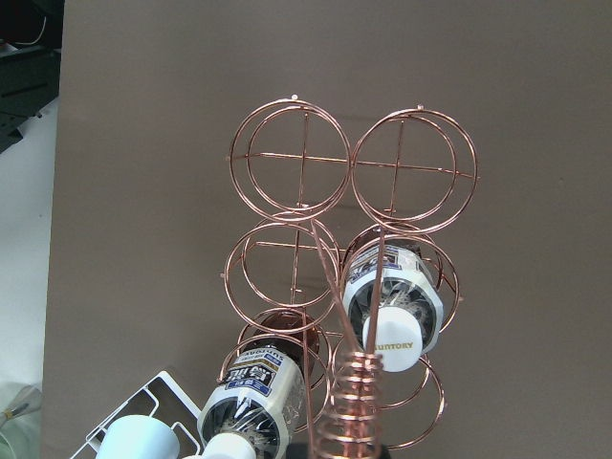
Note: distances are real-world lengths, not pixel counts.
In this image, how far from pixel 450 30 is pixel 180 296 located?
0.42m

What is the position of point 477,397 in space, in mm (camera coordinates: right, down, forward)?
(191, 185, 497)

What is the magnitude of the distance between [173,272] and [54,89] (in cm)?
28.8

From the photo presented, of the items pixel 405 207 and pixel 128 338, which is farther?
pixel 128 338

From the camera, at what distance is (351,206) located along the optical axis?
0.49 m

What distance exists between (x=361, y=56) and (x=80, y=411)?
1.754 feet

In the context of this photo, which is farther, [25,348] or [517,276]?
[25,348]

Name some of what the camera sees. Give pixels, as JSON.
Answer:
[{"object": "copper wire basket", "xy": [287, 172]}]

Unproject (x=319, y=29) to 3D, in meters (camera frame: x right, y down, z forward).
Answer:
(0.014, -0.216, 0.474)

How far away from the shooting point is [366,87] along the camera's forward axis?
47.5 cm

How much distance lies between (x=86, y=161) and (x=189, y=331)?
0.23m

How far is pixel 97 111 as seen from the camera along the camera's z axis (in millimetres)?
506

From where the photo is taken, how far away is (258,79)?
486 mm

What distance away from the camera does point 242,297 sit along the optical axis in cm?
51.3

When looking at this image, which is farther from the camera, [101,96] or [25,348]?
[25,348]

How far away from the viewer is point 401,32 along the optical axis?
46.6 cm

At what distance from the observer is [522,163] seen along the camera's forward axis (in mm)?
467

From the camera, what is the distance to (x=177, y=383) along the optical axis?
0.53m
